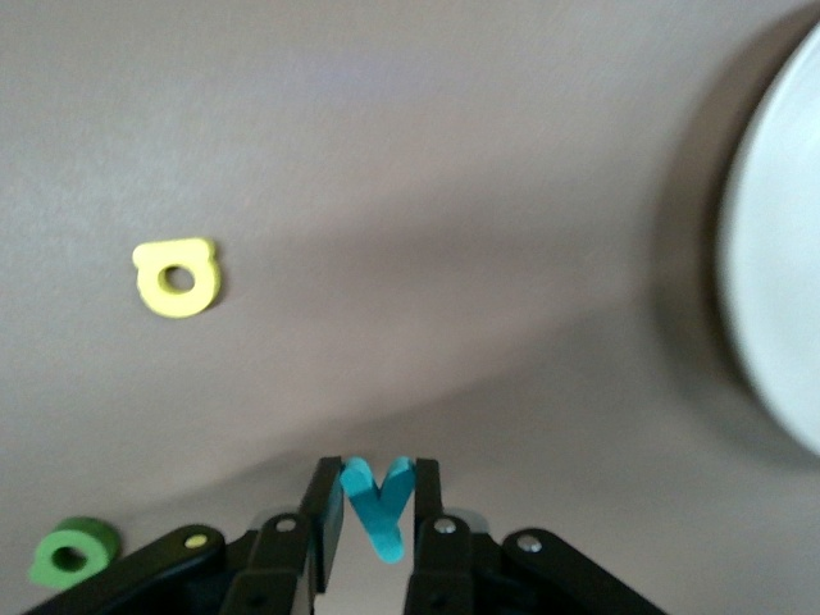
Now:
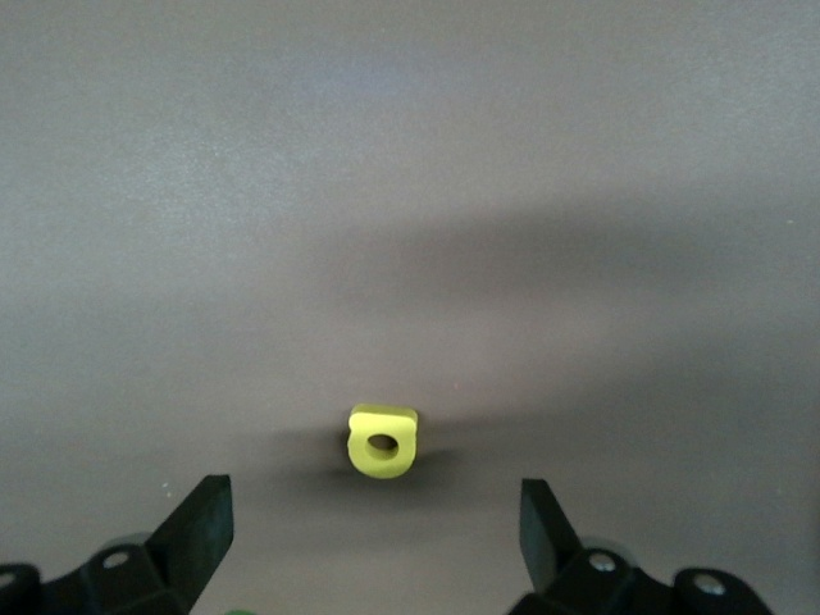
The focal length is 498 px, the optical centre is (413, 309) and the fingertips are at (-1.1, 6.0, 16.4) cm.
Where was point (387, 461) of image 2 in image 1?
[180, 297]
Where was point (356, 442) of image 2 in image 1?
[145, 279]
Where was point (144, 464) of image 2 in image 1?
out of view
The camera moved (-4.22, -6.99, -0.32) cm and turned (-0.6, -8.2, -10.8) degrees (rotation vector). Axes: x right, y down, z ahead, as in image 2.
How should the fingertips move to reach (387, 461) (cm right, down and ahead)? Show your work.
In image 1: (180, 297)
Lens distortion: small
Without the rotation = (180, 297) rotated by (0.6, 8.2, 10.8) degrees = (268, 258)
Disparity in y = 258 - 461 = -203 px
Pixels from centre = 258 - 309 = -51 px
Depth = (focal length · move down - pixels from centre · move ahead) / disparity = (498 · (-6.99) - (-51) · (-0.32)) / (-203) = (-3481.02 - 16.32) / (-203) = -3497.34 / (-203) = 17.2 cm
Right of the camera = (x - centre x) · depth / focal length = (387 - 413) · 17.2 / 498 = -0.9 cm
Down from the camera = (y - centre y) · depth / focal length = (461 - 309) · 17.2 / 498 = 5.2 cm
Offset = (right, down, depth) - fingertips = (-0.9, 5.2, 17.2) - (-1.1, 6.0, 16.4) = (0.2, -0.8, 0.8) cm
If I closed now, would that point be between the fingertips? maybe
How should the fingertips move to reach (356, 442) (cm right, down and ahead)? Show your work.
In image 1: (145, 279)
Lens distortion: small
Without the rotation = (145, 279) rotated by (0.6, 8.2, 10.8) degrees = (240, 236)
Disparity in y = 236 - 442 = -206 px
Pixels from centre = 236 - 309 = -73 px
Depth = (focal length · move down - pixels from centre · move ahead) / disparity = (498 · (-6.99) - (-73) · (-0.32)) / (-206) = (-3481.02 - 23.36) / (-206) = -3504.38 / (-206) = 17.0 cm
Right of the camera = (x - centre x) · depth / focal length = (356 - 413) · 17.0 / 498 = -1.9 cm
Down from the camera = (y - centre y) · depth / focal length = (442 - 309) · 17.0 / 498 = 4.5 cm
Offset = (right, down, depth) - fingertips = (-1.9, 4.5, 17.0) - (-1.1, 6.0, 16.4) = (-0.8, -1.5, 0.6) cm
If I closed now, would that point be between the fingertips? maybe
